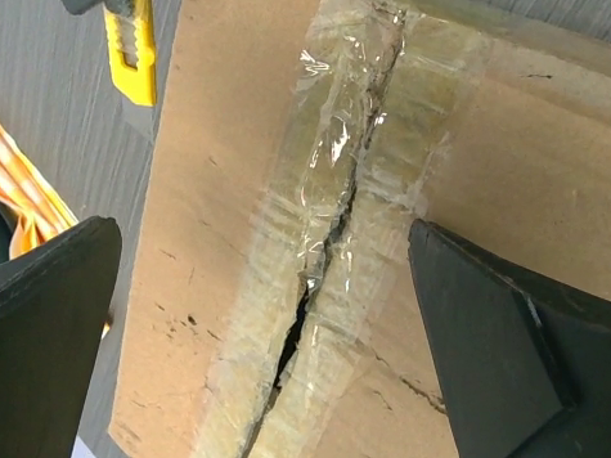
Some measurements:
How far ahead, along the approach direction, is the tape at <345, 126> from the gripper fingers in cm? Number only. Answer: 2.6
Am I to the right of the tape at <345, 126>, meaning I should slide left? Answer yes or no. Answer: no
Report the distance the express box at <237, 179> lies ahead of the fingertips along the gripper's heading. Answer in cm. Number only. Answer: 3.1
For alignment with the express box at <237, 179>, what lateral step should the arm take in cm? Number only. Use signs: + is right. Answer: -1.0
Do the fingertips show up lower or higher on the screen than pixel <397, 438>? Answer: higher
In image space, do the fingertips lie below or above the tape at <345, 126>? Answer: below
